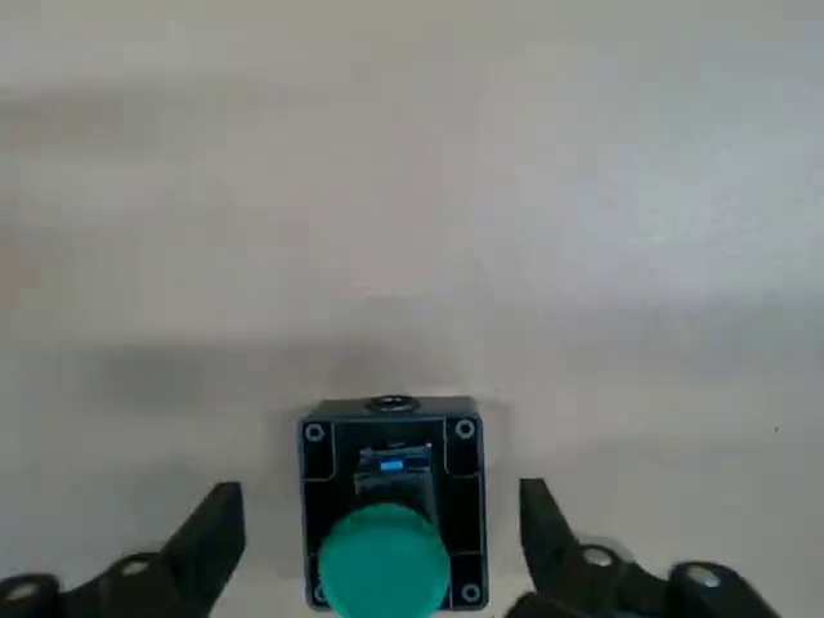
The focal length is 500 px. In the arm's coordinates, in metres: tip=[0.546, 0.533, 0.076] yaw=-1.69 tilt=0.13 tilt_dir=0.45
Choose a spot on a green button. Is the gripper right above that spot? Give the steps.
Green button: at (384, 559)
Spot straight below the gripper: (397, 454)
Gap right in the picture ≈ -0.002 m
Gap up in the picture ≈ -0.025 m
Picture right, in the arm's axes = (cos(yaw), sin(yaw)) = (cos(-1.69), sin(-1.69)) = (-0.119, -0.993)
Picture up, in the arm's axes = (-sin(yaw), cos(yaw)) = (0.993, -0.119)
Move = gap right × picture right + gap up × picture up = -0.002 × (-0.119, -0.993) + (-0.025) × (0.993, -0.119) = (-0.025, 0.005) m
New position = tip + move = (0.546, 0.533) + (-0.025, 0.005) = (0.521, 0.538) m
Distance to move = √((-0.025)² + 0.005²) = 0.025 m
Lined up (within 0.02 m)? 0.025 ≥ 0.02, so no
